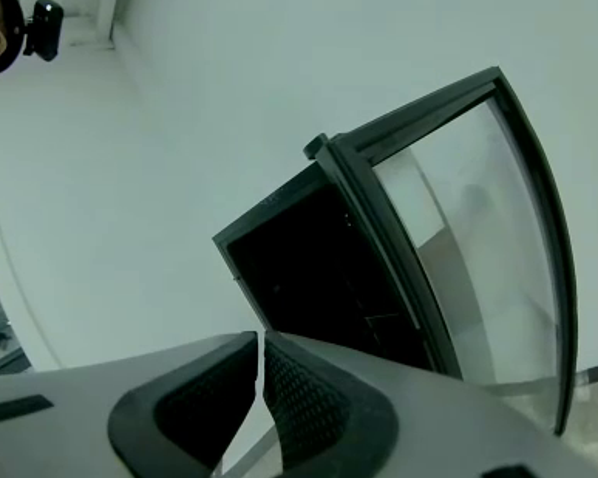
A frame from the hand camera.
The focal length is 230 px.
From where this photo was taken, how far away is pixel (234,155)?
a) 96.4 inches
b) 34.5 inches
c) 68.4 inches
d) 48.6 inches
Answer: b) 34.5 inches
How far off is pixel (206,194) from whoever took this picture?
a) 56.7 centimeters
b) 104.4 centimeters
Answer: b) 104.4 centimeters
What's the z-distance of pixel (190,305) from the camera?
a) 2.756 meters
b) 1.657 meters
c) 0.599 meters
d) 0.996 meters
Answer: d) 0.996 meters
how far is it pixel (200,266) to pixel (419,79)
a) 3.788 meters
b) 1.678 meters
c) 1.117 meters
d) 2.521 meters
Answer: c) 1.117 meters
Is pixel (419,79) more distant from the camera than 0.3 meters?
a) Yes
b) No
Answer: a) Yes
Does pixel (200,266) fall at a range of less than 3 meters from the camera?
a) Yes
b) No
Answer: a) Yes
